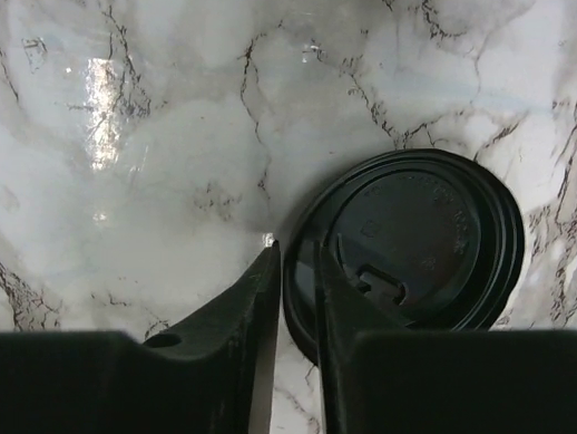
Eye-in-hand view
What is the distance between the camera and point (x=326, y=5)? Report lengths in cm.
About 13.0 centimetres.
Give me the direct distance from point (x=326, y=5) to point (x=211, y=341). Report lengths in cm.
About 10.5 centimetres.
depth of point (x=353, y=234)
Report lengths in cm.
About 16.3 centimetres.
